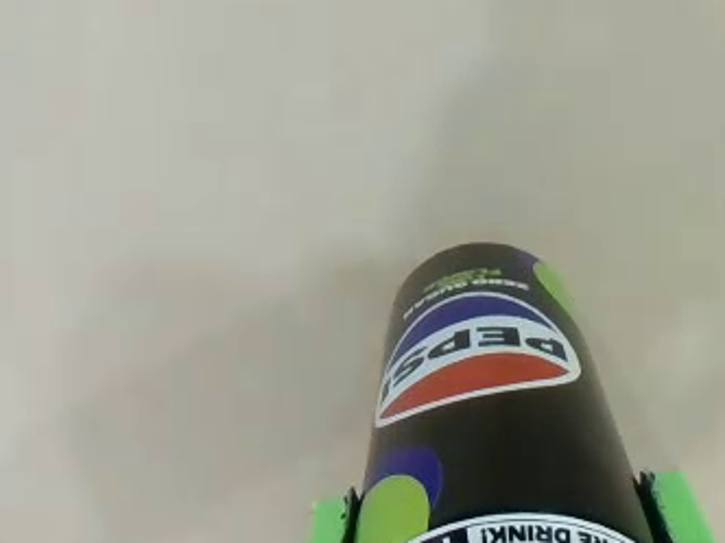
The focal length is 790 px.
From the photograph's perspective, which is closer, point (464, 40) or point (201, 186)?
point (464, 40)

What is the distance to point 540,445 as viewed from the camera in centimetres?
12.3

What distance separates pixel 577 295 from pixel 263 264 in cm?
10.8

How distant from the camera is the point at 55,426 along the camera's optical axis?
0.298m

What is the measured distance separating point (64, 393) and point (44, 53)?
0.128 metres

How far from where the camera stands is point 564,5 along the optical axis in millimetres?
233

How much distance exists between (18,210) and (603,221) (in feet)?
0.683

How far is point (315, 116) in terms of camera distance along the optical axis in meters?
0.253

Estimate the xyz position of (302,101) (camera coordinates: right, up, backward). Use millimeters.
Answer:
(-20, 55, -252)

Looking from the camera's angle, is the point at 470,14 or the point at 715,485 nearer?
the point at 470,14

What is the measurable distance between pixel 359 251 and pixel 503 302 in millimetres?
93

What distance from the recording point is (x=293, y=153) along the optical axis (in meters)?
0.257

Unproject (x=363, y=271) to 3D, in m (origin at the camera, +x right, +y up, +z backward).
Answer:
(0.000, 0.000, -0.266)

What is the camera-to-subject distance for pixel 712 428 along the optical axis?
26.8 cm

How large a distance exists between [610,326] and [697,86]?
87 mm

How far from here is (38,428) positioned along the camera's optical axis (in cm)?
30.0

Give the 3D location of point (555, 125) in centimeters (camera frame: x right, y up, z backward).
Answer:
(6.1, 4.7, -24.4)

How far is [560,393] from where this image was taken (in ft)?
0.463

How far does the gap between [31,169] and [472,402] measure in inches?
7.93

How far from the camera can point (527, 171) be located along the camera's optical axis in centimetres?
25.0
